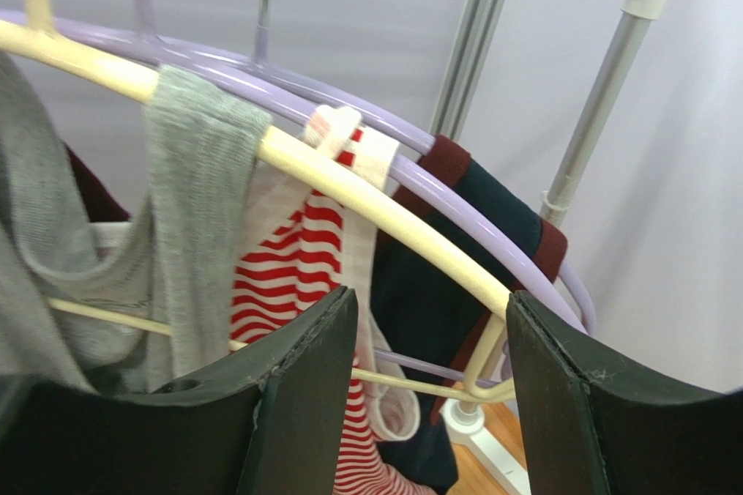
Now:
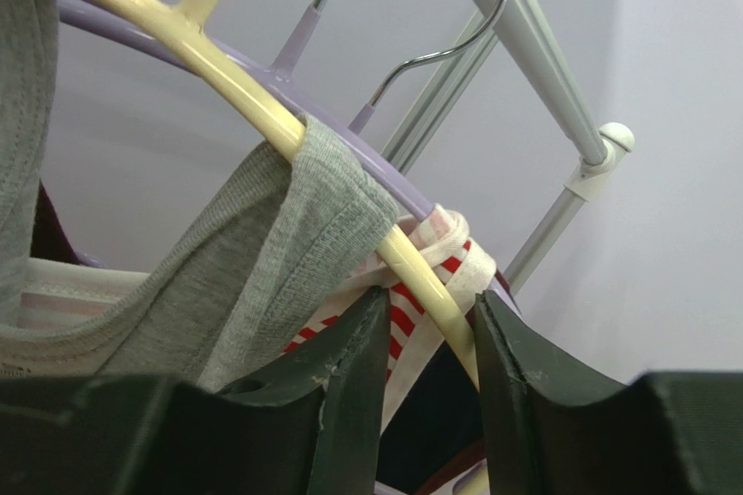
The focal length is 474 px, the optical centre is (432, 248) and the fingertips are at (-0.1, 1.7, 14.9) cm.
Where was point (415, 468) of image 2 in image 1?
[440, 338]
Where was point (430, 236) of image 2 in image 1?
[315, 137]
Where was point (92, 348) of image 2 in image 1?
[123, 278]
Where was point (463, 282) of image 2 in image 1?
[363, 173]
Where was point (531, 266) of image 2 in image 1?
[604, 110]
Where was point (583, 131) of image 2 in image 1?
out of view
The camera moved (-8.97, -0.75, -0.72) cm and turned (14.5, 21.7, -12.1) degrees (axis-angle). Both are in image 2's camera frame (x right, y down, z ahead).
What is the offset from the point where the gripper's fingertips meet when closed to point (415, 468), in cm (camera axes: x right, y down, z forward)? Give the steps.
In image 1: (440, 338)
Lens distortion: small
With the camera's turn undone = (440, 338) rotated by (-14.5, -21.7, 12.1) degrees = (207, 464)
Parallax in x = 207 - 415 = -208 px
Pixels from centre = 207 - 432 = -225 px
Depth = (focal length * move right - pixels from centre * move ahead) / parallax = (474 * (-8.97) - (-225) * (-0.72)) / (-208) = (-4251.78 - 162) / (-208) = -4413.78 / (-208) = 21.2 cm
Right of the camera = (x - centre x) * depth / focal length = (415 - 432) * 21.2 / 474 = -0.8 cm
Down from the camera = (y - centre y) * depth / focal length = (468 - 248) * 21.2 / 474 = 9.8 cm
Offset = (right, down, depth) - fingertips = (-0.8, 9.8, 21.2) - (-0.1, 1.7, 14.9) = (-0.7, 8.1, 6.3) cm
Would the fingertips close on that exact spot? no
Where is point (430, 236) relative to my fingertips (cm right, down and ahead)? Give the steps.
In image 1: (315, 137)
Lens distortion: small
With the camera's turn undone = (315, 137) rotated by (-14.5, -21.7, 12.1) degrees = (122, 205)
Parallax in x = 122 - 430 = -308 px
Pixels from centre = 122 - 432 = -310 px
Depth = (focal length * move right - pixels from centre * move ahead) / parallax = (474 * (-8.97) - (-310) * (-0.72)) / (-308) = (-4251.78 - 223.2) / (-308) = -4474.98 / (-308) = 14.5 cm
Right of the camera = (x - centre x) * depth / focal length = (430 - 432) * 14.5 / 474 = -0.1 cm
Down from the camera = (y - centre y) * depth / focal length = (236 - 248) * 14.5 / 474 = -0.4 cm
Offset = (right, down, depth) - fingertips = (-0.1, -0.4, 14.5) - (-0.1, 1.7, 14.9) = (0.0, -2.1, -0.4) cm
Would the fingertips close on that exact spot? maybe
